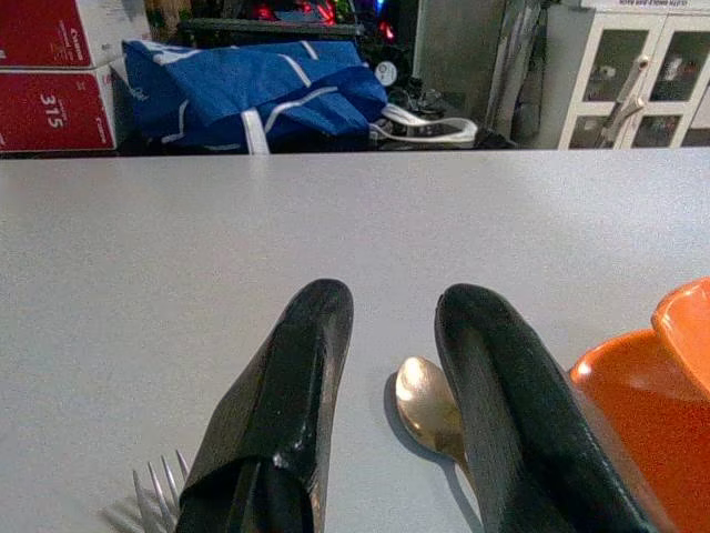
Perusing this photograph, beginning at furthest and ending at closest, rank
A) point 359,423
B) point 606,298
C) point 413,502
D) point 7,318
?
point 606,298 > point 7,318 > point 359,423 > point 413,502

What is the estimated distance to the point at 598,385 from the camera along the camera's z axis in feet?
0.846

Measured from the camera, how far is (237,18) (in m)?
1.101

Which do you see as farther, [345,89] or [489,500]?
[345,89]

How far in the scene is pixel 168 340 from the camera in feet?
0.982

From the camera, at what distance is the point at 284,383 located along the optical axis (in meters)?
0.066

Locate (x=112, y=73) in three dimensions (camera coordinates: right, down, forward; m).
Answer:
(-0.343, -0.266, 0.618)

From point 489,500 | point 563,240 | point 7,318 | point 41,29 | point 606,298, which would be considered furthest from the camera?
point 41,29

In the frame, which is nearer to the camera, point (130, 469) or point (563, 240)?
point (130, 469)

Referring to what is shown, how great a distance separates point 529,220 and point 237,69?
16.80 inches

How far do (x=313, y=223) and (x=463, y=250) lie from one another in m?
0.150

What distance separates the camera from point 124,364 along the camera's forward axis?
27.8 centimetres

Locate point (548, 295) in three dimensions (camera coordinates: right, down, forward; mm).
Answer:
(153, 24, 362)

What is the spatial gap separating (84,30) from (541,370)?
68.4 centimetres

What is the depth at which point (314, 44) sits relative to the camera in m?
0.713

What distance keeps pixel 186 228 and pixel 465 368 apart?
0.403 meters

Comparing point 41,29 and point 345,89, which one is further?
point 345,89

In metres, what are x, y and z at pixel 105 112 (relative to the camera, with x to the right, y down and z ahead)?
(-0.343, -0.207, 0.602)

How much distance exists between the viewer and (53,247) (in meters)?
0.395

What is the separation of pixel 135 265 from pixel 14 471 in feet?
0.617

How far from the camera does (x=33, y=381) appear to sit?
26.3 centimetres

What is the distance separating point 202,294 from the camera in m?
0.345

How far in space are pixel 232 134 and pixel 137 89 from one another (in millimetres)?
151
